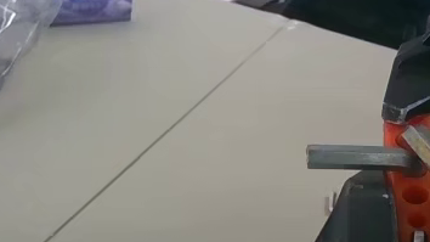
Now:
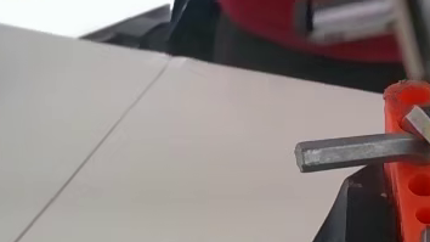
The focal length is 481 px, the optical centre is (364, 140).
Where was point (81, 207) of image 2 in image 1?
[209, 121]
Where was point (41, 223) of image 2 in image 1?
[179, 126]
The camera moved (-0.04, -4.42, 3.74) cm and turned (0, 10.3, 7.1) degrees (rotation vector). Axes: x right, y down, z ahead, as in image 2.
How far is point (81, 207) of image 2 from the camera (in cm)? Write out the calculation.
Match in image 1: (209, 121)
Lens distortion: small
Corrected for the turn = (209, 121) rotated by (0, -10.3, -7.1) degrees = (105, 146)
Shift in y = 146 - 207 = -61 px
Pixels from centre = 146 - 140 = 6 px
Depth = (focal length * move down - pixels from centre * move ahead) / shift = (481 * (-4.42) - 6 * 3.74) / (-61) = (-2126.02 - 22.44) / (-61) = -2148.46 / (-61) = 35.2 cm
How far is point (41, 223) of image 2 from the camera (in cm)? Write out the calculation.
Match in image 1: (179, 126)
Lens distortion: too large to triangulate
Depth by eye: about 32.1 cm
